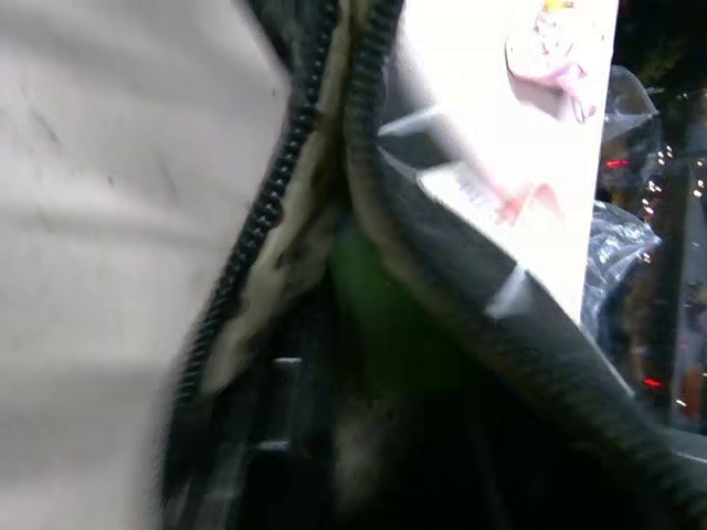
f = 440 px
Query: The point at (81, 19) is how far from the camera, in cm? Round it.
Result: 14 cm.
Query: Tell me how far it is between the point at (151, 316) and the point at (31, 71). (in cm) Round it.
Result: 9 cm.
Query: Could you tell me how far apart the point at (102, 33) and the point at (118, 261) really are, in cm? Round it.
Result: 8 cm.
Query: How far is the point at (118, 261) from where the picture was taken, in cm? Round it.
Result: 15 cm.
